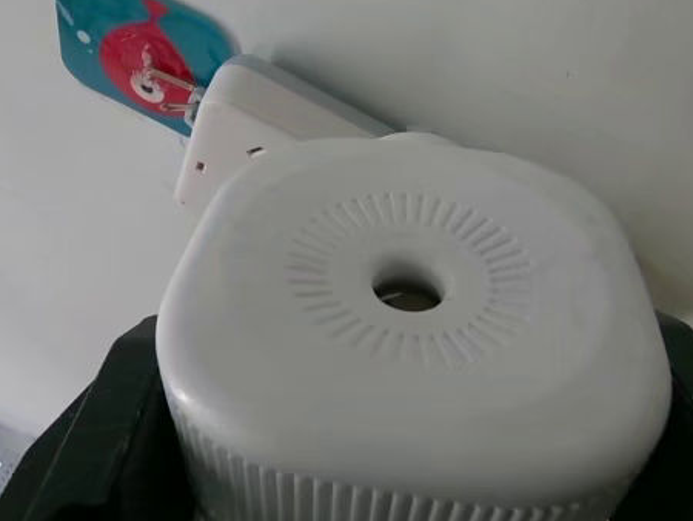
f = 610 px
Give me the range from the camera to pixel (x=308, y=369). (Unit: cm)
about 6 centimetres
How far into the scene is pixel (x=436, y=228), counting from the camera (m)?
about 0.08 metres
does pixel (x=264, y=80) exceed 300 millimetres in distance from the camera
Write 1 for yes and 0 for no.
0
